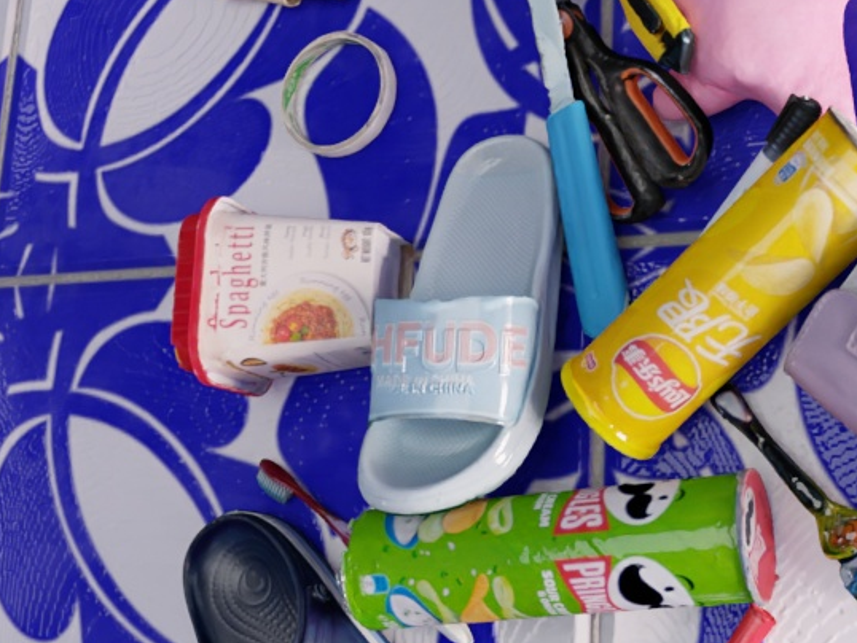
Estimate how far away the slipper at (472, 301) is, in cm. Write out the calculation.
Edges: (489, 137), (448, 510)
Actual size across the view ~ 21.8 cm
Size in pixels = sqrt((489 - 448)**2 + (510 - 137)**2) = 375 px
Focal length ~ 1460 px
Depth = focal length * actual size / size in pixels = 1460 * 21.8 / 375 = 84.9 cm
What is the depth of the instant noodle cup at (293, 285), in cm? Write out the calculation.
Edges: (174, 286), (410, 286)
Actual size across the view ~ 14.7 cm
Size in pixels = 410 - 174 = 236 px
Depth = focal length * actual size / size in pixels = 1460 * 14.7 / 236 = 90.9 cm
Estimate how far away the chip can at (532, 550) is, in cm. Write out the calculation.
Edges: (339, 569), (772, 539)
Actual size across the view ~ 23.9 cm
Size in pixels = sqrt((772 - 339)**2 + (569 - 539)**2) = 434 px
Depth = focal length * actual size / size in pixels = 1460 * 23.9 / 434 = 80.4 cm
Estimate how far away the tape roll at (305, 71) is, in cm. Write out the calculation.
Edges: (338, 30), (338, 158)
Actual size across the view ~ 8.6 cm
Size in pixels = 158 - 30 = 128 px
Depth = focal length * actual size / size in pixels = 1460 * 8.6 / 128 = 98.1 cm
